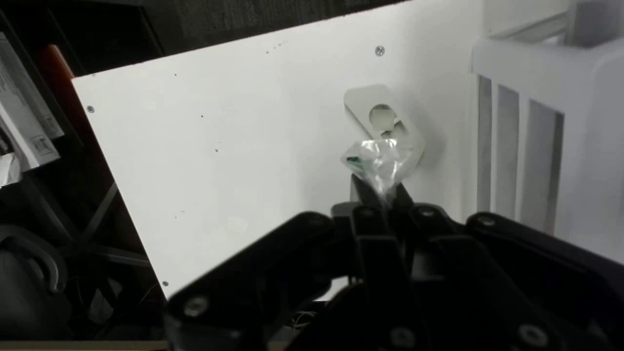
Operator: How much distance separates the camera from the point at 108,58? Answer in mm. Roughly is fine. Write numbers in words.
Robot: Nine hundred thirteen millimetres
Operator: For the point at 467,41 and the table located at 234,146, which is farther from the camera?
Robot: The table located at 234,146
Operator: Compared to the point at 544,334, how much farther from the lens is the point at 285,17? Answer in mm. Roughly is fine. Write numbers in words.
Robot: Nine hundred sixty-six millimetres
